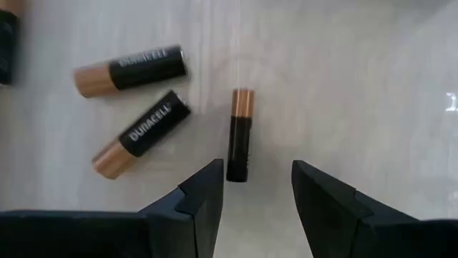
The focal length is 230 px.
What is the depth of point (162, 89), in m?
0.112
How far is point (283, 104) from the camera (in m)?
0.114
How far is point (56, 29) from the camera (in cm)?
11.1
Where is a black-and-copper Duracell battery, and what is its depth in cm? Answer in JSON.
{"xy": [244, 95], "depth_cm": 10.9}
